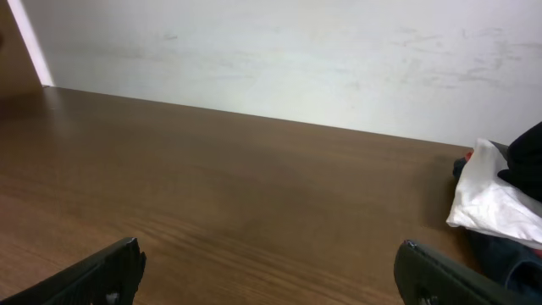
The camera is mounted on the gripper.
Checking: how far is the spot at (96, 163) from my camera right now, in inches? It's roughly 19 inches from the lens.
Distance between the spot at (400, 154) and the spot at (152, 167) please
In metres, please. Close to 0.45 metres.
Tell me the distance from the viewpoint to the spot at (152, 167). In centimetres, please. Somewhere near 47 centimetres.
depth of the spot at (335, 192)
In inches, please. Maybe 16 inches.
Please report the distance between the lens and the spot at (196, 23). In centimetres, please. I'd estimate 63 centimetres.
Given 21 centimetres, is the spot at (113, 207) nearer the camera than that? No
